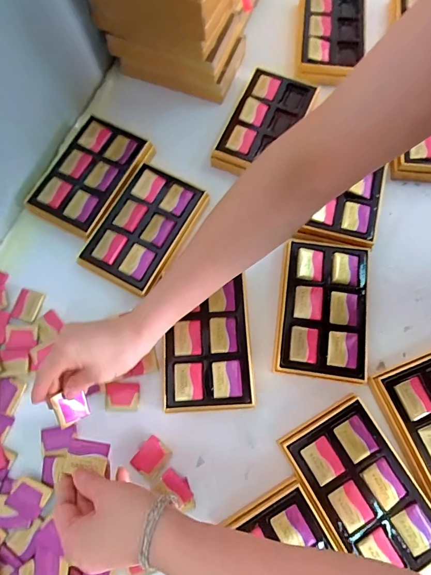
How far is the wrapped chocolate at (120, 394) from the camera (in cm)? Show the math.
Edge pixels: (104, 396), (140, 396)
Actual span ~ 4.2 cm
Apparent span = 140 - 104 = 36 px
Focal length ~ 350 px
Depth = focal length * actual span / apparent span = 350 * 4.2 / 36 = 40.8 cm
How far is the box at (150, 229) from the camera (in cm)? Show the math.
Edge pixels: (180, 179), (109, 281)
Actual span ~ 16.2 cm
Apparent span = sqrt((180 - 109)**2 + (281 - 179)**2) = 124 px
Depth = focal length * actual span / apparent span = 350 * 16.2 / 124 = 45.7 cm
